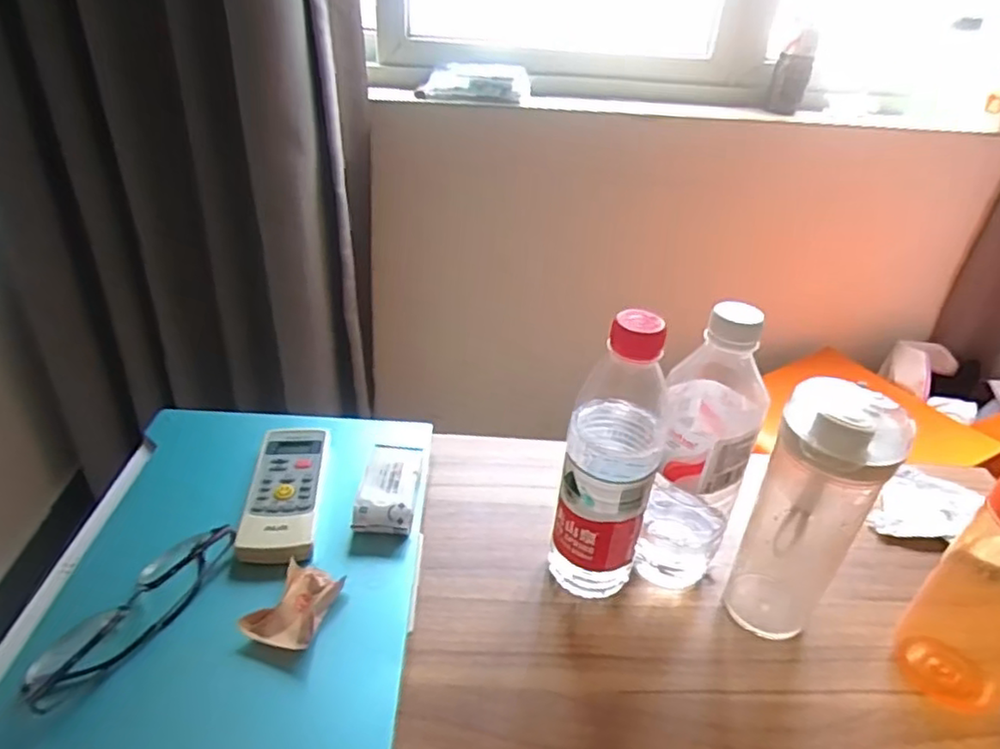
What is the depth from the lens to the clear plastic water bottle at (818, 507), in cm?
43.6
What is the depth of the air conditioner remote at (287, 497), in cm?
50.3
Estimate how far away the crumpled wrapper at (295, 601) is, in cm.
42.3
